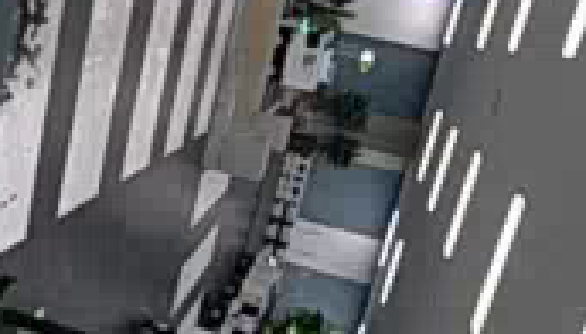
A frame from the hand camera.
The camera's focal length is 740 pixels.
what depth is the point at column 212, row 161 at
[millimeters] 6952 mm.
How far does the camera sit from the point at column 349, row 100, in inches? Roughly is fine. 593 in.
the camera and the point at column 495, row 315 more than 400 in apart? No.
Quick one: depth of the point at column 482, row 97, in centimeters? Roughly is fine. 962 cm.
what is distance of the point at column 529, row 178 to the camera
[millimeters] 6522 mm.
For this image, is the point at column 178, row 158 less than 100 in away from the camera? No.
